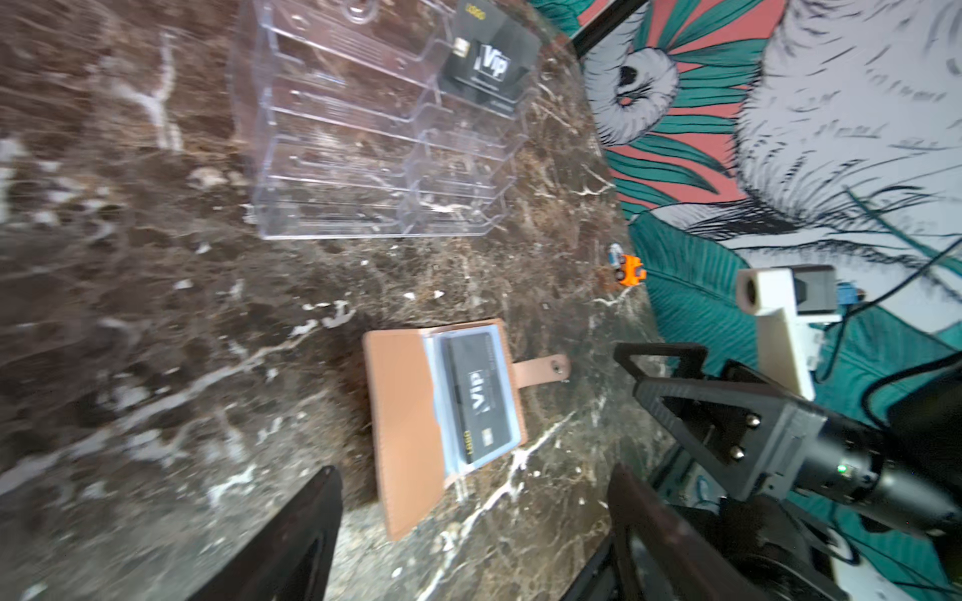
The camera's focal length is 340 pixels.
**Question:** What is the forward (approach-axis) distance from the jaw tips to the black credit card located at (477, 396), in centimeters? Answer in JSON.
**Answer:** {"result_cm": 14.1}

